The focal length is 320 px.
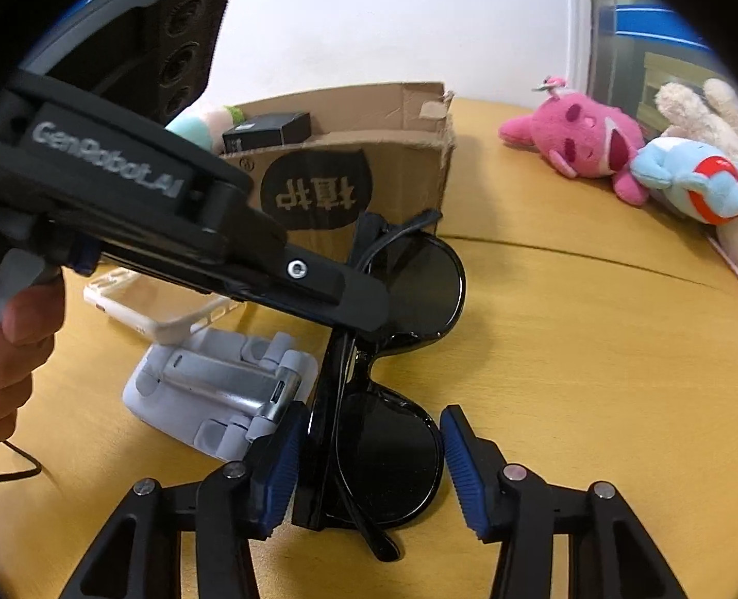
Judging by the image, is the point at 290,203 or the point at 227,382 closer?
the point at 227,382

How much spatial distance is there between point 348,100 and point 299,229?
0.348m

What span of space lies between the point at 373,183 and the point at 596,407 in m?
0.159

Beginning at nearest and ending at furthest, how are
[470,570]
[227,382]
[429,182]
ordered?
1. [470,570]
2. [227,382]
3. [429,182]

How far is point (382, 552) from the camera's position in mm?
88

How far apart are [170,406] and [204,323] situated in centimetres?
4.8

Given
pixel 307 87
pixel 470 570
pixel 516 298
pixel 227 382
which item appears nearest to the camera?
pixel 470 570

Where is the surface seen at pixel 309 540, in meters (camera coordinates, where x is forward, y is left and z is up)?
(0.095, 0.024, -0.092)

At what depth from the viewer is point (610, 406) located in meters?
0.120

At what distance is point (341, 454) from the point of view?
0.343 feet

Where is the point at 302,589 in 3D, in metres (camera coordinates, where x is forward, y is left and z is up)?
(0.079, 0.026, -0.108)

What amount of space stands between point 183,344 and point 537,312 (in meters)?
0.194

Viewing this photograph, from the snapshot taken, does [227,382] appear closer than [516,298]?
Yes

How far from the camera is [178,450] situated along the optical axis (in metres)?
0.122

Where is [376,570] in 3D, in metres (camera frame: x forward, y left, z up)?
(0.085, -0.003, -0.099)

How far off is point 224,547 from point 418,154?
15.7 cm

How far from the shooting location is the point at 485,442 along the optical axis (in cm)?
8.6

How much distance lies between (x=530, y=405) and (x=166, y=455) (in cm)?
18.0

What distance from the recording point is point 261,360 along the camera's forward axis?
131 millimetres

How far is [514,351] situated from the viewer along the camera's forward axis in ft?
0.493

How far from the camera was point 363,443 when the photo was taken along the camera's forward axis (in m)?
0.111

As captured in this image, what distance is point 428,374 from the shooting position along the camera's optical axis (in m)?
0.145

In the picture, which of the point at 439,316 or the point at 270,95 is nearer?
the point at 439,316
